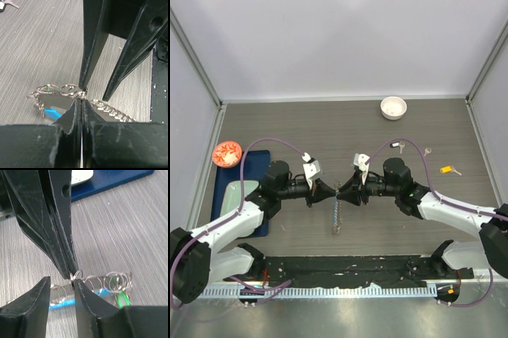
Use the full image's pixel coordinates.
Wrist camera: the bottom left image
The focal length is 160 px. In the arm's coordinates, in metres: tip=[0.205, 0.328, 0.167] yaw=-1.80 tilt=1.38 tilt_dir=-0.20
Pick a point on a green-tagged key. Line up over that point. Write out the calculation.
Green-tagged key: at (120, 299)
Spot straight below the gripper: (75, 314)
Offset right in the image ≈ 0.078 m
Offset up in the image ≈ 0.022 m
Image right, in the arm's axes = (cos(yaw), sin(yaw)) = (cos(-1.80), sin(-1.80)) = (-0.227, -0.974)
Image up, in the arm's axes = (-sin(yaw), cos(yaw)) = (0.974, -0.227)
Move = offset right × image right + offset up × image up = 0.078 × (-0.227, -0.974) + 0.022 × (0.974, -0.227) = (0.004, -0.081) m
Goal = tip + move = (0.205, 0.328) + (0.004, -0.081) = (0.209, 0.247) m
Distance to move = √(0.004² + (-0.081)²) = 0.081 m
Lined up already (within 0.02 m)? 0.081 ≥ 0.02, so no
